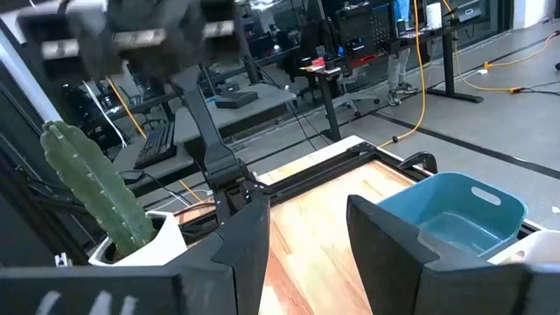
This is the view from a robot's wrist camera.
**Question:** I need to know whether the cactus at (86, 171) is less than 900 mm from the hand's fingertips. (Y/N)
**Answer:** Y

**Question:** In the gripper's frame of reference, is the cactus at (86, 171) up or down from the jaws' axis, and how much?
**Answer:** down 112 mm

